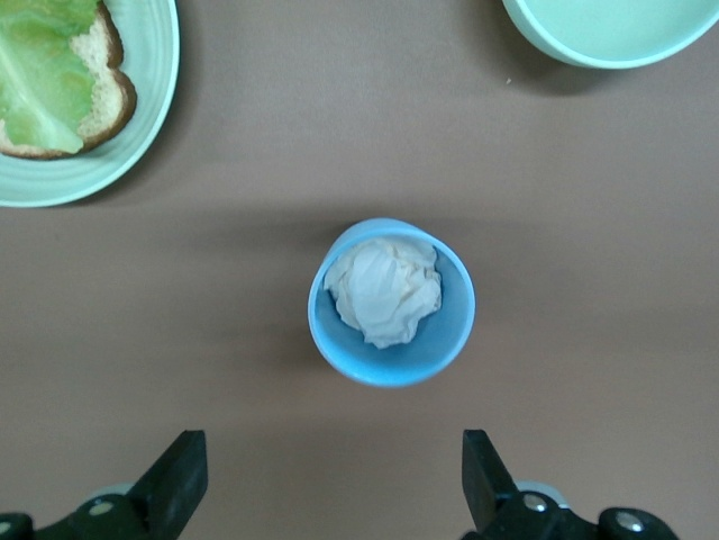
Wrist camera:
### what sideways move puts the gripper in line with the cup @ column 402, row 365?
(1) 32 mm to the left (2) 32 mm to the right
(2) 32 mm to the right

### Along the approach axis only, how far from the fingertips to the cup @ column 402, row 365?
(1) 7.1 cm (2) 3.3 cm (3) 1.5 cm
(1) 7.1 cm

